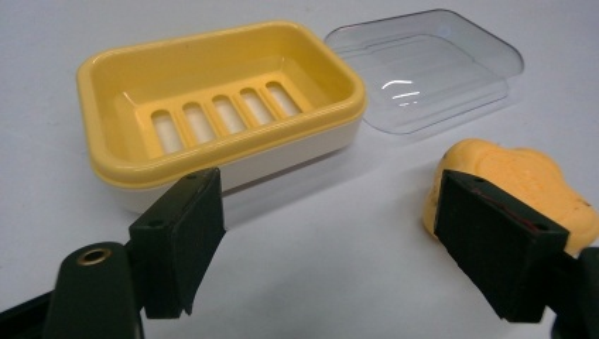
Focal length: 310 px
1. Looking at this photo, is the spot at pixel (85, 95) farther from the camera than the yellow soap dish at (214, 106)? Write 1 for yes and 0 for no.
0
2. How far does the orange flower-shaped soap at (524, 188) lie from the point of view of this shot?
12.4 centimetres
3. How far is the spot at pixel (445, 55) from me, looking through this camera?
25.2 centimetres
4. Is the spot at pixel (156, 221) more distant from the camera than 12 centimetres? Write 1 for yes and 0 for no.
0
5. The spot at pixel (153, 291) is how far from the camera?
6.5 centimetres
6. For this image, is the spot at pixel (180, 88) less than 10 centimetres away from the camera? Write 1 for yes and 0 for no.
0
